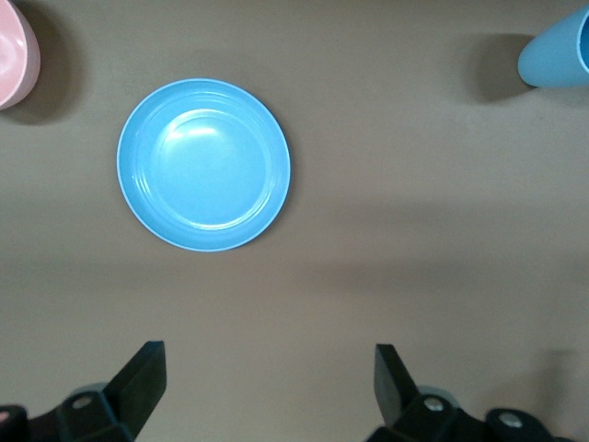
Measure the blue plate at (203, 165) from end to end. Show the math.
Actual size ~ 20.0 cm
Edge pixels: (116, 165), (290, 165)
Apparent size = 290 - 116 = 174 px
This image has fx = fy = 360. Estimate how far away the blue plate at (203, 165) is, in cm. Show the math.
Distance from the camera = focal length * actual size / apparent size = 360 * 20.0 / 174 = 41.4 cm
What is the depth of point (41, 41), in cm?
39.7
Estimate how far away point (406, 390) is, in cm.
11.5
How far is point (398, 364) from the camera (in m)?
0.13
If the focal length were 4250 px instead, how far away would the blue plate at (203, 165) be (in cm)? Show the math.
Distance from the camera = focal length * actual size / apparent size = 4250 * 20.0 / 174 = 488.5 cm
